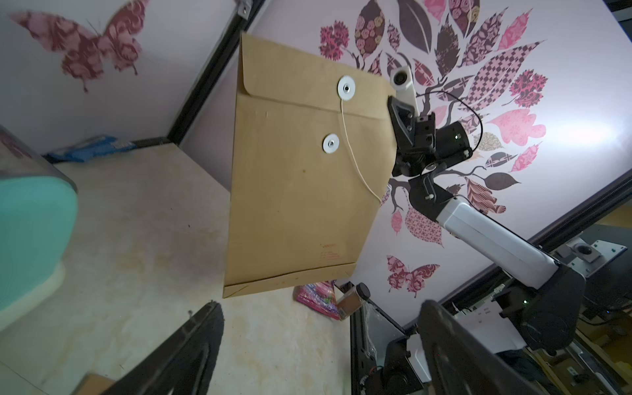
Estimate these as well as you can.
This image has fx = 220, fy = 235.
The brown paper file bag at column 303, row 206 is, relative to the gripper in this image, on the left.
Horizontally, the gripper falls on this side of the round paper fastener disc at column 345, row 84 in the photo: left
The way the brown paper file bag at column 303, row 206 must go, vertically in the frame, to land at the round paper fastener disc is up.
